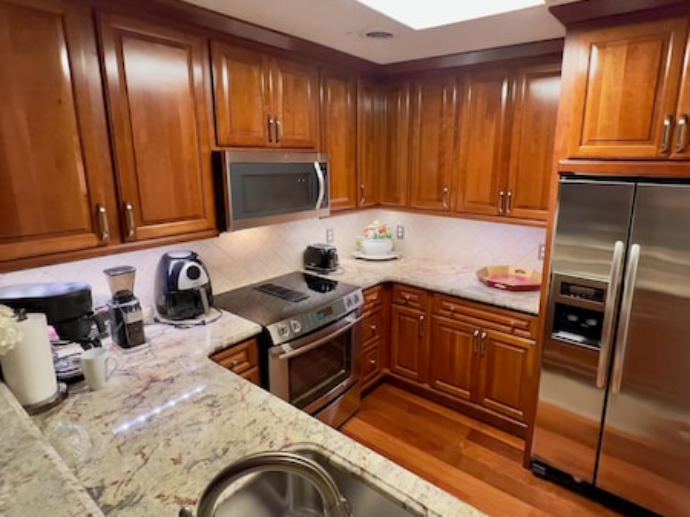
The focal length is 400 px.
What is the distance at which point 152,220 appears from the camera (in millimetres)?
1786

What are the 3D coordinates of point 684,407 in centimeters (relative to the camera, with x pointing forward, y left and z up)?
(157, -144, -63)

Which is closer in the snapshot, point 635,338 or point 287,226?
point 635,338

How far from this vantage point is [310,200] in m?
2.32

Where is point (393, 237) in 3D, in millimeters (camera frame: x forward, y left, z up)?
(3296, -426, 188)

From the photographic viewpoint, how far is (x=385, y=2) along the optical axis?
1.45 meters

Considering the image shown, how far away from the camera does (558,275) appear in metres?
1.80

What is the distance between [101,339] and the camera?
181cm

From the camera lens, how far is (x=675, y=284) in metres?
1.50

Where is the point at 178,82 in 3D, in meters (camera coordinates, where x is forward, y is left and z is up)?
(1.75, 0.71, 0.77)

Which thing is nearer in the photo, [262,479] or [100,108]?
[262,479]

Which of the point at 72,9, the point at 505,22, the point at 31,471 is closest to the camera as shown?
the point at 31,471

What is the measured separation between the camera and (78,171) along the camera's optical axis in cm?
155

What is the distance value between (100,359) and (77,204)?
58 cm

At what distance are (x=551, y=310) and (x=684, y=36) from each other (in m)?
1.24

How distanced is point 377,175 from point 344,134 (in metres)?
0.46

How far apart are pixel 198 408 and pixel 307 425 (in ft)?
1.22

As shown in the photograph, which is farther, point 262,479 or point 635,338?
point 635,338

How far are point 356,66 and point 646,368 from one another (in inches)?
90.1

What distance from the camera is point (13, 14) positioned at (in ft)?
4.41

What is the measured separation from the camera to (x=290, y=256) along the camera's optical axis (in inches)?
112

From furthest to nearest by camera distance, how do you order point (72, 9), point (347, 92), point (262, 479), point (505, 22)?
point (347, 92) → point (505, 22) → point (72, 9) → point (262, 479)

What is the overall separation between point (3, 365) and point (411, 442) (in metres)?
1.97
